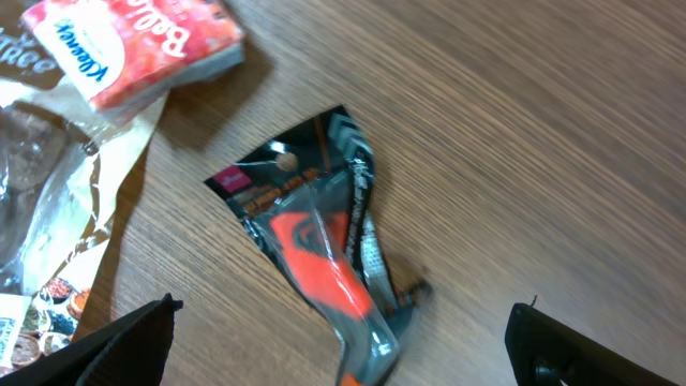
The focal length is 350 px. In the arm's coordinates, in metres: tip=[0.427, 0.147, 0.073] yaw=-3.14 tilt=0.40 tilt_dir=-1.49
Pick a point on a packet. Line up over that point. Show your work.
Packet: pixel (294, 189)
Going straight down, the gripper lands at: (344, 270)
Gap right in the picture: about -0.025 m
Gap up in the picture: about 0.033 m
Picture right, in the arm's axes = (cos(yaw), sin(yaw)) = (cos(-3.14), sin(-3.14)) = (-1.000, -0.002)
Picture up, in the arm's axes = (-sin(yaw), cos(yaw)) = (0.002, -1.000)
Move = gap right * picture right + gap up * picture up = -0.025 * (-1.000, -0.002) + 0.033 * (0.002, -1.000) = (0.025, -0.033) m
New position = tip + move = (0.427, 0.147) + (0.025, -0.033) = (0.452, 0.114) m
Distance to move = sqrt(0.025^2 + (-0.033)^2) = 0.041 m
Already lined up (within 0.02 m)? 0.041 >= 0.02, so no
